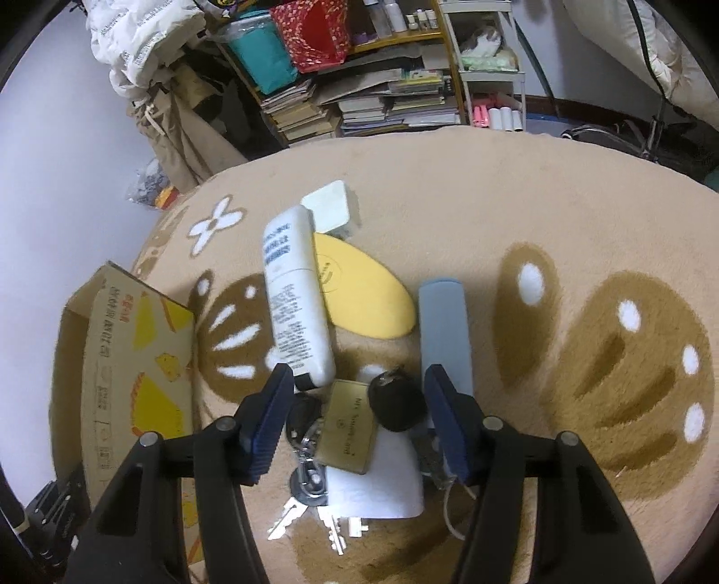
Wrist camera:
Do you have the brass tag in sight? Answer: yep
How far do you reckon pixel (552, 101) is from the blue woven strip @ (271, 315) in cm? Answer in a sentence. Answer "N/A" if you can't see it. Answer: N/A
